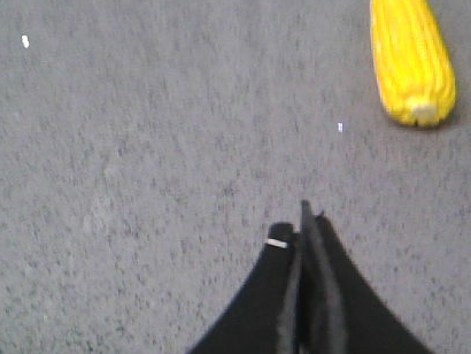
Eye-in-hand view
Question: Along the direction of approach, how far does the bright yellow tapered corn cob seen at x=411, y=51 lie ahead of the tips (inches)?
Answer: 11.0 in

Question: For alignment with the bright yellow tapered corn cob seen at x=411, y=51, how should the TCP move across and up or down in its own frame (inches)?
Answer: 3.0 in to the right, 1.1 in down

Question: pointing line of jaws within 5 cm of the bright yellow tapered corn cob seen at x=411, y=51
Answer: no

